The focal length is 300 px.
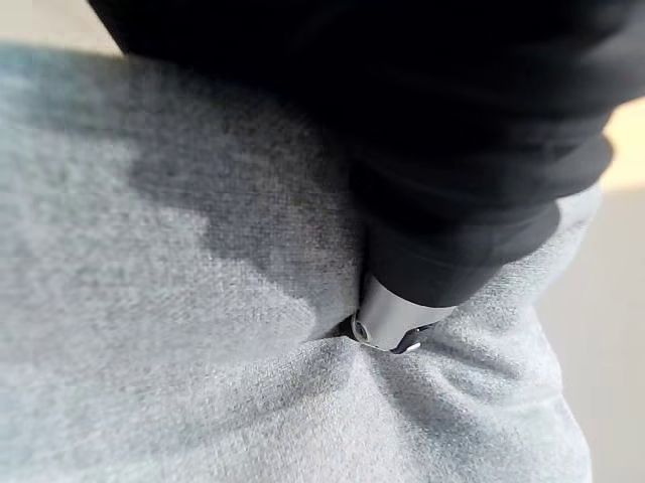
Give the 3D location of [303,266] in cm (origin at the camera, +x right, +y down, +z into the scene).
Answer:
(-0.6, 0.3, 6.7)

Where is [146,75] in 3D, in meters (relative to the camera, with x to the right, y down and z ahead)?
(-0.032, -0.030, 0.053)

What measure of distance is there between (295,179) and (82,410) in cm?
6.8

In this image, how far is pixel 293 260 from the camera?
0.066m

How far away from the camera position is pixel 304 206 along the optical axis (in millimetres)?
66

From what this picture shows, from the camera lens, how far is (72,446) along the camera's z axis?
0.066 meters

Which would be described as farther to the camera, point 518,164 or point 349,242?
point 349,242

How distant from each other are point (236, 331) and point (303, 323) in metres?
0.016

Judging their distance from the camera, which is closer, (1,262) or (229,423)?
(1,262)

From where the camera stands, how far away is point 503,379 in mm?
99

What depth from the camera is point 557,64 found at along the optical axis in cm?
3.6

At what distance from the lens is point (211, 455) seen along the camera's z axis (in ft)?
0.244

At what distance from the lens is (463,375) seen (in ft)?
0.321

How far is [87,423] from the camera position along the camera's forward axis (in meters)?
0.067

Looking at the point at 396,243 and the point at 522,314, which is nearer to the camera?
the point at 396,243

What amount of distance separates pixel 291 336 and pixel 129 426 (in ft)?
0.139

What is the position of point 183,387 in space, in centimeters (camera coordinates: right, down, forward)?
(-3.5, 3.3, 7.3)

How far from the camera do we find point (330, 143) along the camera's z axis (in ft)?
0.217

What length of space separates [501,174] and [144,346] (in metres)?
0.078

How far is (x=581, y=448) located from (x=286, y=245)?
0.437 feet
